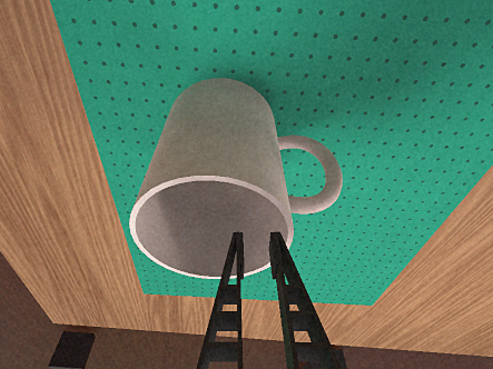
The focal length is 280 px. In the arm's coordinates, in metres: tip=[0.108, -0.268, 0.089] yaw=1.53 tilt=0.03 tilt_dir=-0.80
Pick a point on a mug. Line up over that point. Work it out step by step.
Mug: at (209, 211)
Spot straight below the gripper: (249, 121)
Offset right in the picture: about -0.033 m
Offset up in the picture: about -0.052 m
Picture right, in the arm's axes = (cos(yaw), sin(yaw)) = (cos(1.53), sin(1.53)) = (0.041, 0.999)
Picture up, in the arm's axes = (-sin(yaw), cos(yaw)) = (-0.999, 0.041)
Move = offset right * picture right + offset up * picture up = -0.033 * (0.041, 0.999) + (-0.052) * (-0.999, 0.041) = (0.051, -0.035) m
Target = tip + move = (0.108, -0.268) + (0.051, -0.035) = (0.159, -0.303) m
Length of the move = sqrt(0.051^2 + (-0.035)^2) = 0.062 m
Already lined up (within 0.02 m)? 0.062 >= 0.02, so no
